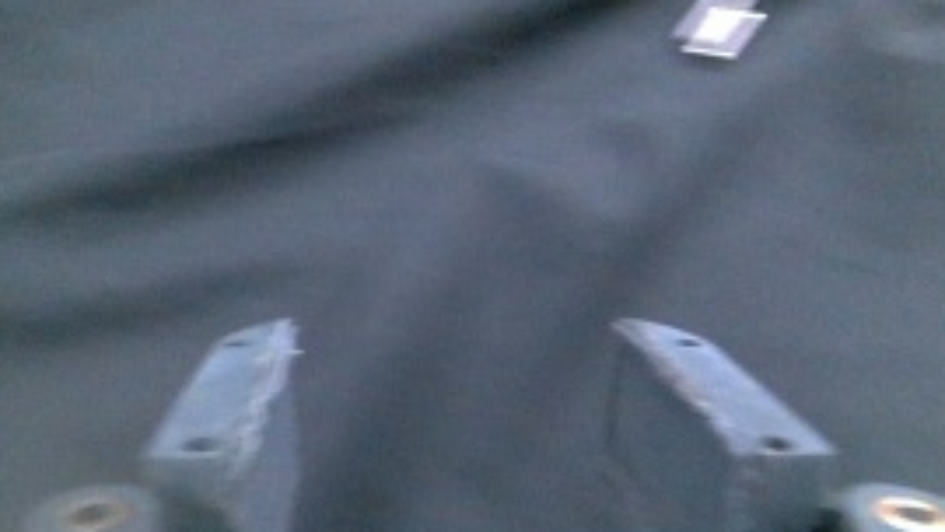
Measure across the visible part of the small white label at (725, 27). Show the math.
Physical size ≈ 2.7 cm
Edges: (681, 23), (758, 30)
Size in the image = √((758 - 681)² + (30 - 23)²) = 77 px
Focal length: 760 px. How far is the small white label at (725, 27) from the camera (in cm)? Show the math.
Depth = focal length · physical size / size in the image = 760 · 2.7 / 77 = 26.6 cm
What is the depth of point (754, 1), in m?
0.284
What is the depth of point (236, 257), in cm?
22.5
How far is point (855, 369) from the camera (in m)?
0.201
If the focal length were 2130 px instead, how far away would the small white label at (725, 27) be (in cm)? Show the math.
Depth = focal length · physical size / size in the image = 2130 · 2.7 / 77 = 74.7 cm
